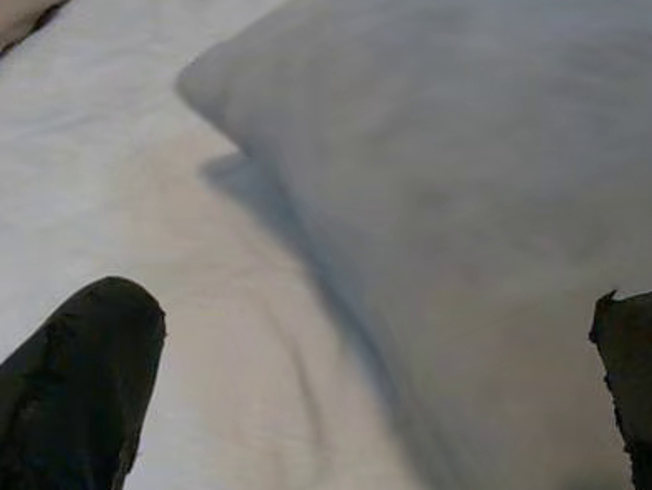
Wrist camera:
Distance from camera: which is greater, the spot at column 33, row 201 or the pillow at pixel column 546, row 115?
spot at column 33, row 201
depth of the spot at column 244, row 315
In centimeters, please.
32.1
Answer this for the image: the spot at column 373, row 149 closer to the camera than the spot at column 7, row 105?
yep
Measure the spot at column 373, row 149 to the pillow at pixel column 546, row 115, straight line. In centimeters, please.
5.9
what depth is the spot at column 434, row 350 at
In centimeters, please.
19.1
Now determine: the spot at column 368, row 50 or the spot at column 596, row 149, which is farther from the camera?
spot at column 368, row 50
